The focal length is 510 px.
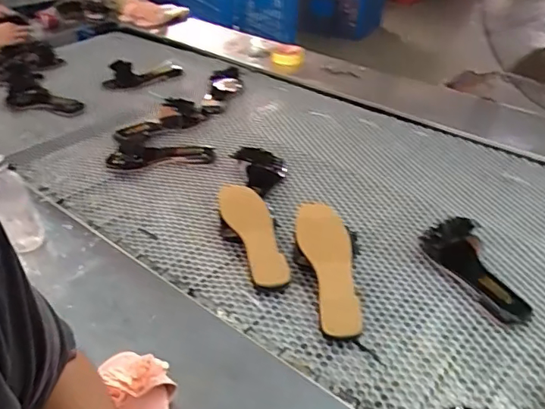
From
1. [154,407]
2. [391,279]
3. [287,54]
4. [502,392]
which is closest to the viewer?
[154,407]

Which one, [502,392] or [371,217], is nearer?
[502,392]

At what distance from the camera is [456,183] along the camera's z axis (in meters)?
1.120

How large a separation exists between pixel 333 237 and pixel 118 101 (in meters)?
0.954

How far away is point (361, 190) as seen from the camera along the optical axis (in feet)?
3.670

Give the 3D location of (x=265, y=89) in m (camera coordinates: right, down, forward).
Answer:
(-0.021, -0.352, 1.552)

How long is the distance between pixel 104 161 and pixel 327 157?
527mm

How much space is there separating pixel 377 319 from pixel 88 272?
18.63 inches

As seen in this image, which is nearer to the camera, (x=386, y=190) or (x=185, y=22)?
(x=386, y=190)

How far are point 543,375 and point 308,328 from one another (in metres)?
0.332

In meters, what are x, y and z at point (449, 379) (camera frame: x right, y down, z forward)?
(0.246, 0.241, 0.706)

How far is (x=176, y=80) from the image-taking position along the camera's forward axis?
1610 millimetres

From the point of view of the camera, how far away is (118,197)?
3.485ft

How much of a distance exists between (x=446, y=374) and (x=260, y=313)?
28.4 cm

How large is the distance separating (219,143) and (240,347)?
27.28 inches

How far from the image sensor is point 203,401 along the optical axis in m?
0.644

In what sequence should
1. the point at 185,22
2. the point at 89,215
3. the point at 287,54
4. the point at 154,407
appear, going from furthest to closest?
the point at 185,22 → the point at 287,54 → the point at 89,215 → the point at 154,407

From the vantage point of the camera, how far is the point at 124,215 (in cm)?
101.7

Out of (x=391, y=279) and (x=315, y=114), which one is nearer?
(x=391, y=279)

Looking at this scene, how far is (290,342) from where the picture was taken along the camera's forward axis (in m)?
0.756

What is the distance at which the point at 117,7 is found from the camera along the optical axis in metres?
2.124

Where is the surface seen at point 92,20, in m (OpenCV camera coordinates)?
(-0.743, -0.759, 2.098)

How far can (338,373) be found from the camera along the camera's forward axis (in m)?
0.709
